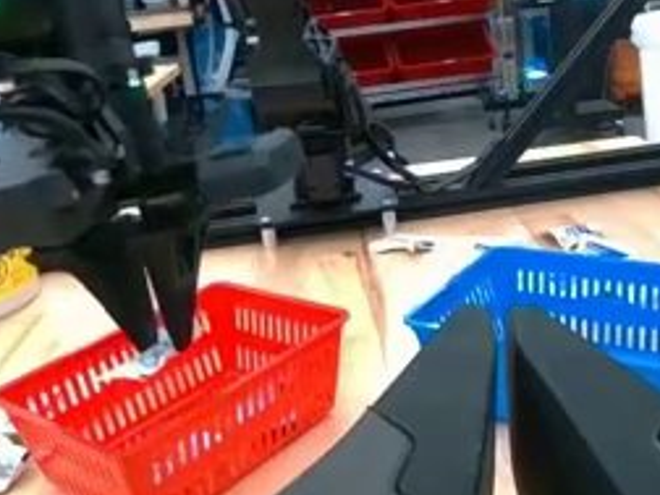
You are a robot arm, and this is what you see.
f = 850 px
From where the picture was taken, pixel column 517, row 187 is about 0.78 m away.
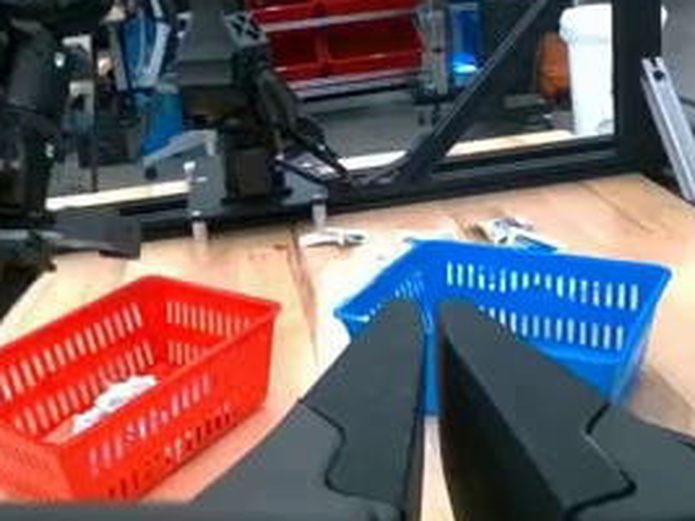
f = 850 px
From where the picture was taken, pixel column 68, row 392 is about 0.48 m away.
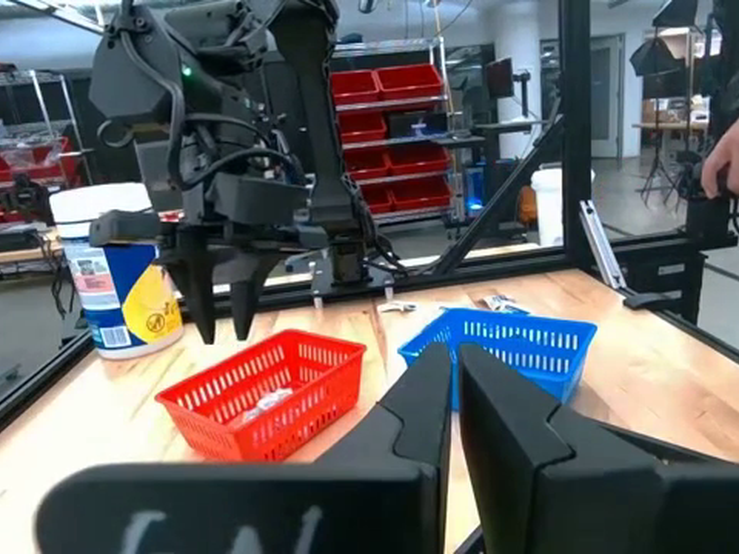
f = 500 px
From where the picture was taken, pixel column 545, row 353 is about 0.46 m away.
